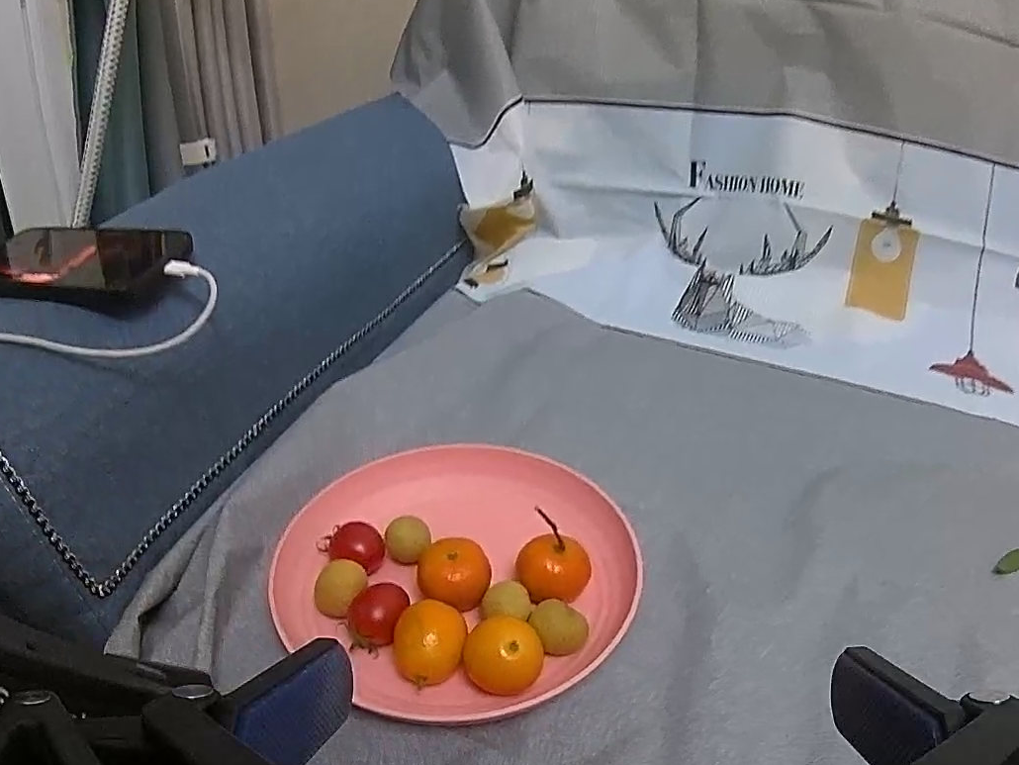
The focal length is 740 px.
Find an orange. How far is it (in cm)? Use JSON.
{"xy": [503, 653], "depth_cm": 33.1}
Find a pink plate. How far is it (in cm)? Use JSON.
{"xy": [481, 493], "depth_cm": 44.9}
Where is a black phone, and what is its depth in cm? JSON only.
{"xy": [74, 265], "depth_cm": 34.6}
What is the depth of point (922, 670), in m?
0.360
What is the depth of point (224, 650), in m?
0.340
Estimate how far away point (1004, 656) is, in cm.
36.3
